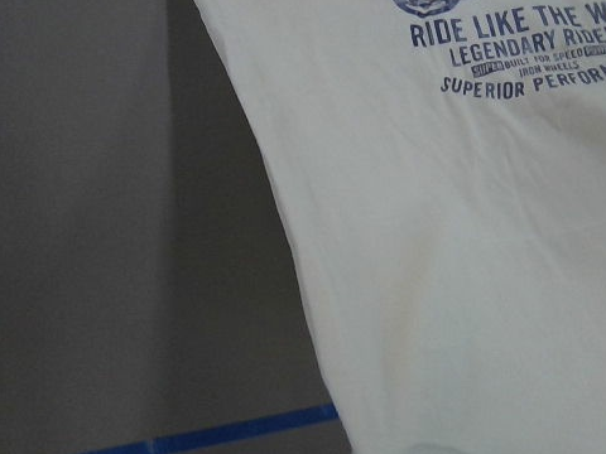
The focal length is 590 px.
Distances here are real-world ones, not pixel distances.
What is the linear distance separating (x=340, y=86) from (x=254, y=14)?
0.063 meters

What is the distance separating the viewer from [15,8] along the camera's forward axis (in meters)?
0.322

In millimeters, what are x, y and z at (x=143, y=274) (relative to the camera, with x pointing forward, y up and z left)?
(326, -26, 86)

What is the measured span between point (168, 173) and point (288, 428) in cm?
15.8

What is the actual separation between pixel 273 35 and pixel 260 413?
213 mm

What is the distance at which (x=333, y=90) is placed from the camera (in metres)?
0.330

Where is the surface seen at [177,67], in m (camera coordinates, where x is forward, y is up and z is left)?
(0.334, 0.090, 0.070)

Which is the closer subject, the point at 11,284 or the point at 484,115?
the point at 11,284

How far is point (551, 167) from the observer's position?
33.8cm

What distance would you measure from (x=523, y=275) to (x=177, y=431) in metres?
0.205

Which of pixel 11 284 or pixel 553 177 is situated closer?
pixel 11 284

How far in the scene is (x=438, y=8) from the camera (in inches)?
13.84

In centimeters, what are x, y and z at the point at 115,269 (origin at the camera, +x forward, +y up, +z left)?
(32.3, -2.3, 10.0)

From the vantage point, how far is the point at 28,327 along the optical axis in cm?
31.5

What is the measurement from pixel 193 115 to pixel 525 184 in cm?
19.3

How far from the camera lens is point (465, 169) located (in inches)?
12.81

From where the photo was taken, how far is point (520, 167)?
1.094ft

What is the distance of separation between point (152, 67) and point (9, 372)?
7.01 inches

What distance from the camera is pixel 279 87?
0.321 metres

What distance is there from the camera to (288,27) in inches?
13.22
